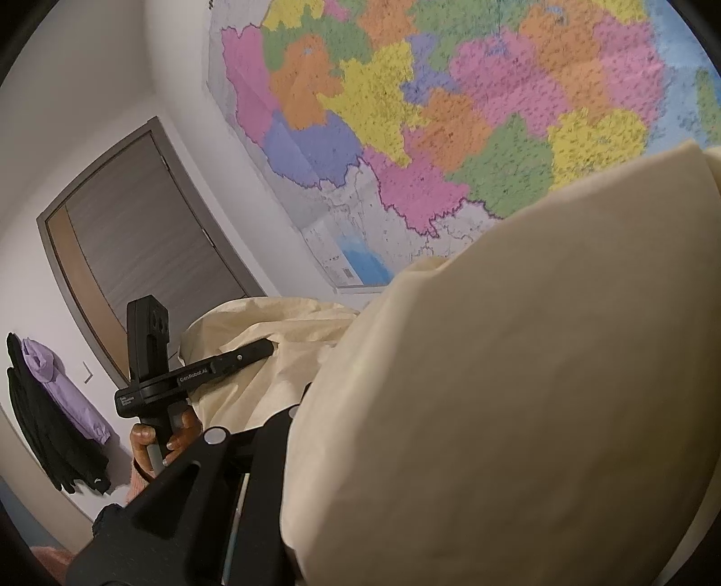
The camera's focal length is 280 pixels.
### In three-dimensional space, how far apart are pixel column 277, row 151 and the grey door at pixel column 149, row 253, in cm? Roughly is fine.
They're about 102 cm apart.

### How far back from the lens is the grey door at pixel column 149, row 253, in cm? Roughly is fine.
The grey door at pixel column 149, row 253 sits about 102 cm away.

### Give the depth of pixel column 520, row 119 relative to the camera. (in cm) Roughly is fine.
The camera is 16 cm from pixel column 520, row 119.

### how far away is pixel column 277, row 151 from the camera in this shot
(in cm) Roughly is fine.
It's about 46 cm away.

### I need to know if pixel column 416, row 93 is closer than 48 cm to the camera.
yes

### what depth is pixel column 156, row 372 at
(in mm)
It's about 212 mm away.

